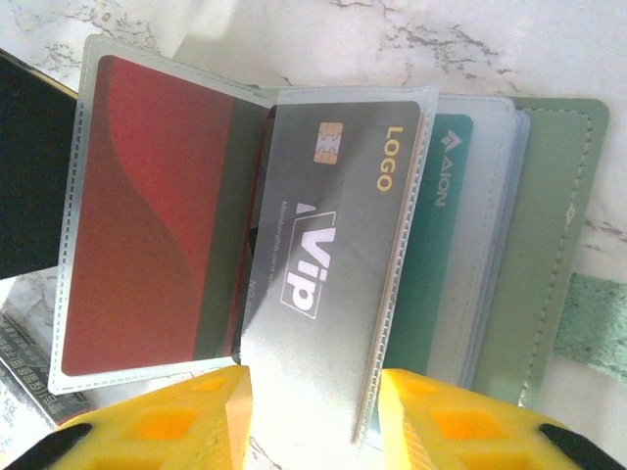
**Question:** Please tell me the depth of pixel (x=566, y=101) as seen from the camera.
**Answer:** 97 millimeters

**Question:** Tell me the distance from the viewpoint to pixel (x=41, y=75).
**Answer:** 98 millimeters

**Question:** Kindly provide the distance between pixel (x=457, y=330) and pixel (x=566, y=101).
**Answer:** 65 millimeters

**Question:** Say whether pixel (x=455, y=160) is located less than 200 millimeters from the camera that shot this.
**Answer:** yes

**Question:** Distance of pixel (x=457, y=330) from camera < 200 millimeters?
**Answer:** yes

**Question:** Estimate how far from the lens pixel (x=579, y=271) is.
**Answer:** 96 millimeters

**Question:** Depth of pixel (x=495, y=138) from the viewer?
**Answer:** 98 millimeters

